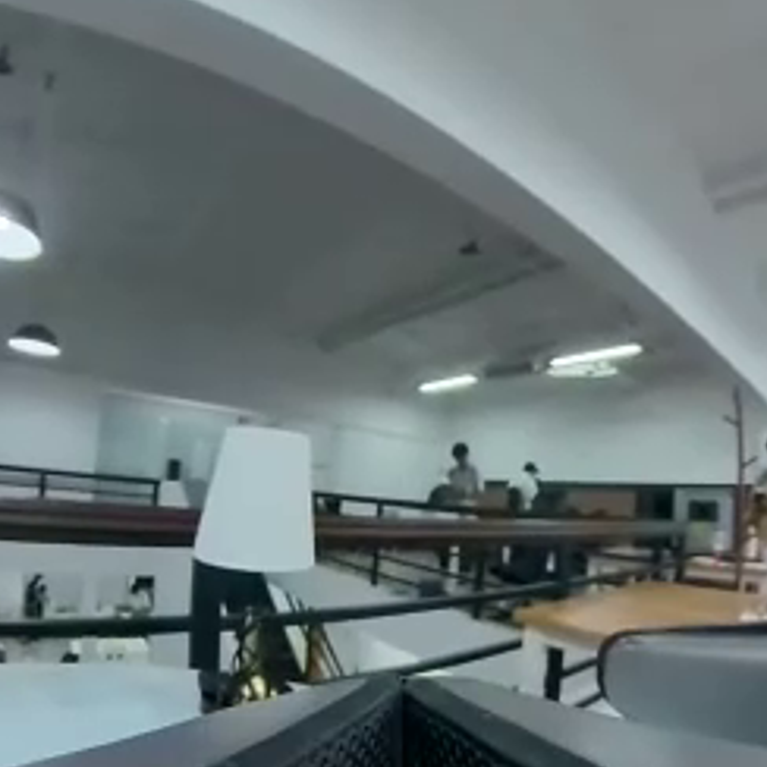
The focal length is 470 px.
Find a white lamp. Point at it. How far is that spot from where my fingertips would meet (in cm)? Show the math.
Where the fingertips would meet: at (422, 666), depth ≈ 11.0 cm
White lamp: at (256, 526), depth ≈ 54.4 cm
Ahead = object depth - fingertip depth = 54.4 - 11.0 = 43.4 cm
Right of the fingertips ≈ -16.5 cm
Down from the fingertips ≈ 4.0 cm
Total distance = √(ahead² + right² + down²) = √(43.4² + (-16.5)² + 4.0²) = 46.6 cm
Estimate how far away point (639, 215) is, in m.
2.132
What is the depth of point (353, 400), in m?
6.532
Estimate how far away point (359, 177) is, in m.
3.111
